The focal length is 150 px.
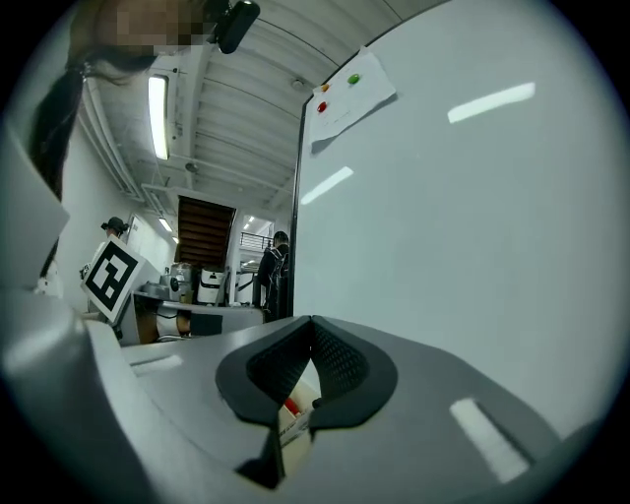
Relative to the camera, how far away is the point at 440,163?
0.312ft

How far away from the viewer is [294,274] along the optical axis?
24.8 cm

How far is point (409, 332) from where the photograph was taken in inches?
3.99

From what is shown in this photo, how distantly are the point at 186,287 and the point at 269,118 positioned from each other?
122.13 inches

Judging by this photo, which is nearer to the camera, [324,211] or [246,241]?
[324,211]

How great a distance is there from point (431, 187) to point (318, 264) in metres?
0.158

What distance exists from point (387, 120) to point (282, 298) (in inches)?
12.21

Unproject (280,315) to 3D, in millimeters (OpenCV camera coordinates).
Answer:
(-64, 118, 248)

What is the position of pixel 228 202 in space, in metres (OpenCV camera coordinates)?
(-1.660, -0.897, 2.536)

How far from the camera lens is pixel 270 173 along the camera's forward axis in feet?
7.128

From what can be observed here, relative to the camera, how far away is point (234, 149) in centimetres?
162.6

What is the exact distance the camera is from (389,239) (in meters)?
0.130

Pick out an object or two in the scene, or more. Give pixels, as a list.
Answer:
- marker (291, 404)

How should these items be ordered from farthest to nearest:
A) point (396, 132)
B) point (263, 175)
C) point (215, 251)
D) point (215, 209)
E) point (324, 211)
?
1. point (215, 251)
2. point (215, 209)
3. point (263, 175)
4. point (324, 211)
5. point (396, 132)

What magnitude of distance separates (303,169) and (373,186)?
0.605ft

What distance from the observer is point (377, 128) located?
15.0 centimetres

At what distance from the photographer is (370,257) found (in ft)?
0.470

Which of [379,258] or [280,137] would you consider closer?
[379,258]
